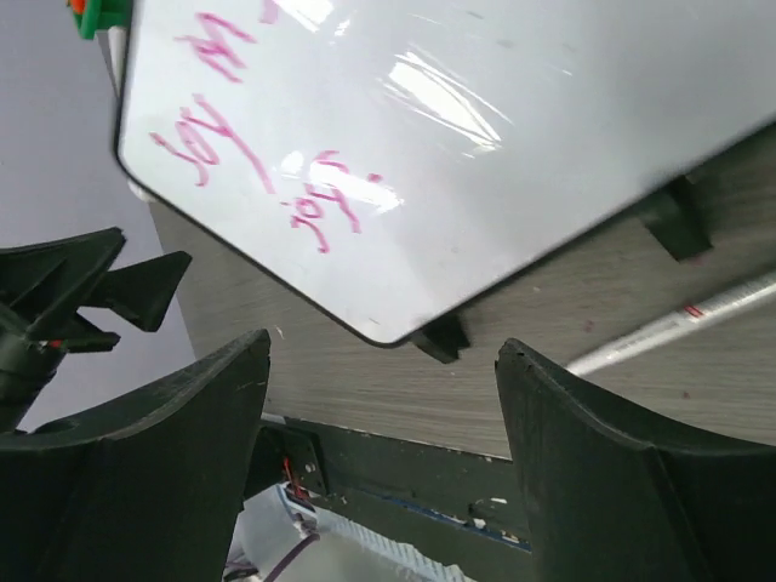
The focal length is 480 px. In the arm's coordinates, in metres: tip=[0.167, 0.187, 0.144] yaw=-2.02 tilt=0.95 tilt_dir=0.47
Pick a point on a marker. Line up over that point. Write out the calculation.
Marker: at (753, 294)
Spot straight below the gripper: (580, 266)
Offset right in the image ≈ 0.069 m
Offset up in the image ≈ 0.006 m, ignoring height (the point only appears below the landing spot because of the viewpoint)
Image right, in the arm's axes = (cos(yaw), sin(yaw)) = (cos(-2.02), sin(-2.02)) = (-0.434, -0.901)
Image up, in the arm's axes = (-sin(yaw), cos(yaw)) = (0.901, -0.434)
Move = offset right × image right + offset up × image up = 0.069 × (-0.434, -0.901) + 0.006 × (0.901, -0.434) = (-0.025, -0.065) m
Goal = tip + move = (0.167, 0.187) + (-0.025, -0.065) = (0.142, 0.122) m
Length of the move = √((-0.025)² + (-0.065)²) = 0.070 m
Already lined up (within 0.02 m)? 0.070 ≥ 0.02, so no
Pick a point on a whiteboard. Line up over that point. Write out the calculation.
Whiteboard: at (394, 152)
Spot straight below the gripper: (580, 266)
Offset right in the image ≈ -0.052 m
Offset up in the image ≈ 0.054 m
Image right, in the arm's axes = (cos(yaw), sin(yaw)) = (cos(-2.02), sin(-2.02)) = (-0.434, -0.901)
Image up, in the arm's axes = (-sin(yaw), cos(yaw)) = (0.901, -0.434)
Move = offset right × image right + offset up × image up = -0.052 × (-0.434, -0.901) + 0.054 × (0.901, -0.434) = (0.071, 0.023) m
Goal = tip + move = (0.167, 0.187) + (0.071, 0.023) = (0.238, 0.210) m
Length of the move = √(0.071² + 0.023²) = 0.075 m
Already lined up (within 0.02 m)? 0.075 ≥ 0.02, so no
